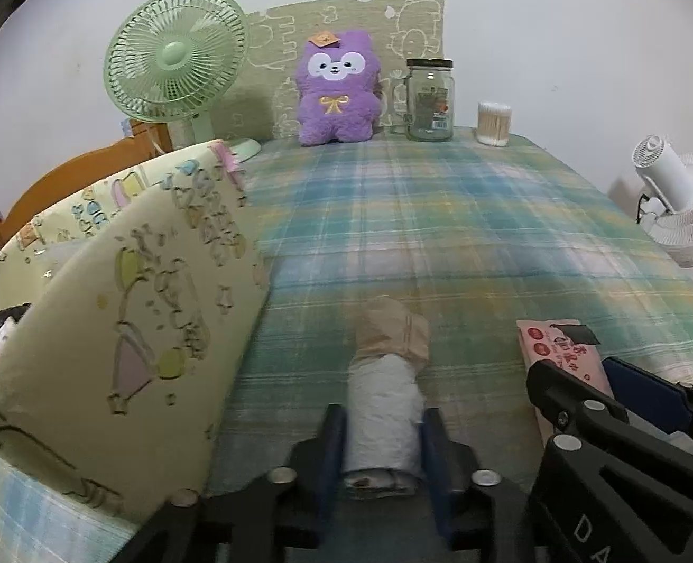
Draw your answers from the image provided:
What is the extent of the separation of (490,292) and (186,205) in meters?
0.163

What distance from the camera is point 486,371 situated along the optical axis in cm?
13.5

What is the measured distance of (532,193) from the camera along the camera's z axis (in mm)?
295

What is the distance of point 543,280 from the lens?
0.598 ft

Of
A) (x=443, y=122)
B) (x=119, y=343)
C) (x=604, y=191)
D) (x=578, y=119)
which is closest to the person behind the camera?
(x=119, y=343)

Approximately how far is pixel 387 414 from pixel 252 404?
0.222 ft

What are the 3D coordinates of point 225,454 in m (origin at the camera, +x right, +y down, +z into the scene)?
(-0.053, 0.071, 0.117)

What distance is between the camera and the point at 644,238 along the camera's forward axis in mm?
224

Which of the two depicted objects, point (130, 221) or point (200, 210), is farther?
point (200, 210)

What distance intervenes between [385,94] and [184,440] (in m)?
0.611

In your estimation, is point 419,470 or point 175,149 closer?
point 419,470

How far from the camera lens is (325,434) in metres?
0.092

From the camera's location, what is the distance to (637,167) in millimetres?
416

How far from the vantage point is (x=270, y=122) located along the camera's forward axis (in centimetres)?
57.8

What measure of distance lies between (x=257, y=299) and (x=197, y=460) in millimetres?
93

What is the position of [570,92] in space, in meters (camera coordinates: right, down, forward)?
(0.434, -0.415, 0.467)

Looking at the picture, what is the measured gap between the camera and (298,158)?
1.457 feet

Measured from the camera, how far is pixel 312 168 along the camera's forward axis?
39.4cm

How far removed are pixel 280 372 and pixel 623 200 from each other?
87.5 cm

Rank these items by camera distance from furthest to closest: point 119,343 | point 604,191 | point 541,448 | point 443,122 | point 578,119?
point 604,191 > point 578,119 > point 443,122 > point 541,448 > point 119,343

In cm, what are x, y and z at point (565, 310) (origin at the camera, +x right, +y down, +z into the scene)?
(12.7, 1.3, 15.9)
